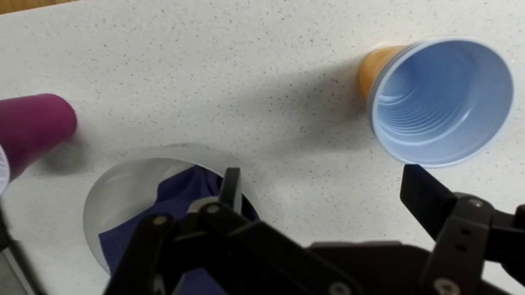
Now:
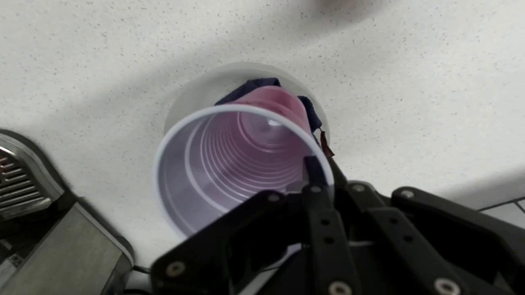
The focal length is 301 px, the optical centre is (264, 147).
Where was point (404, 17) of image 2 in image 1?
[393, 158]
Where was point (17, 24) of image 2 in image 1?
[6, 57]
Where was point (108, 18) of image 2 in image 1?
[101, 77]
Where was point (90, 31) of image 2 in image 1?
[78, 83]
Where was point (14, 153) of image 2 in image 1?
out of view
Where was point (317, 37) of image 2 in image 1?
[305, 152]
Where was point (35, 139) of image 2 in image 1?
out of view
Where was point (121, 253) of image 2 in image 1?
out of view
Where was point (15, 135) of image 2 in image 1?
out of view
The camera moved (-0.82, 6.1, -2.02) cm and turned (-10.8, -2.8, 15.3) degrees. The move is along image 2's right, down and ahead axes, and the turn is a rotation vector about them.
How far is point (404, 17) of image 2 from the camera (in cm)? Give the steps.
Same point in image 1: (393, 158)
Lens distortion: small
With the camera's turn undone = (393, 158) rotated by (10.8, 2.8, -15.3) degrees = (404, 63)
Parallax in y = 63 - 17 = 46 px
Pixels from centre = 63 - 147 = -84 px
Depth = (focal length × move down - pixels from centre × move ahead) / parallax = (301 × 6.1 - (-84) × (-2.02)) / 46 = (1836.1 - 169.68) / 46 = 1666.42 / 46 = 36.2 cm
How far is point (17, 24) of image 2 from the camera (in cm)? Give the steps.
Same point in image 1: (6, 57)
Lens distortion: small
With the camera's turn undone = (6, 57) rotated by (10.8, 2.8, -15.3) degrees = (-4, 70)
Parallax in y = 70 - 24 = 46 px
Pixels from centre = 70 - 147 = -77 px
Depth = (focal length × move down - pixels from centre × move ahead) / parallax = (301 × 6.1 - (-77) × (-2.02)) / 46 = (1836.1 - 155.54) / 46 = 1680.56 / 46 = 36.5 cm
